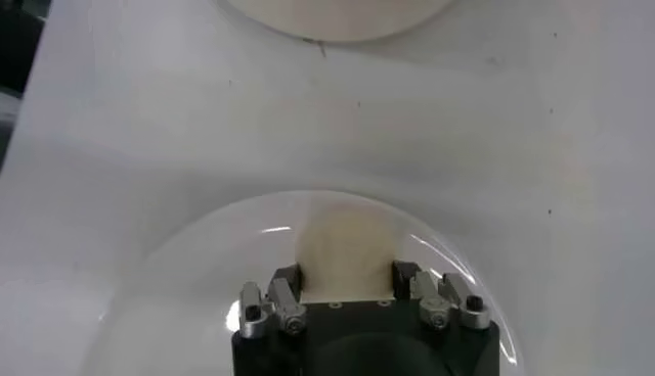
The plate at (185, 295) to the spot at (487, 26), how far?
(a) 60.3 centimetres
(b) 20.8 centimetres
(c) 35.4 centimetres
c
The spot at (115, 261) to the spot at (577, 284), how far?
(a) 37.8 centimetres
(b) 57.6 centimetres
a
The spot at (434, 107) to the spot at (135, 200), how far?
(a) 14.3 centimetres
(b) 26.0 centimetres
b
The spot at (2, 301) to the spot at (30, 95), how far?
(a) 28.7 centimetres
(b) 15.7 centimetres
b
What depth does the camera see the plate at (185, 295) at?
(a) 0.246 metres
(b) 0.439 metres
a
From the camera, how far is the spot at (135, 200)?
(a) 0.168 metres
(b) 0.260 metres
b
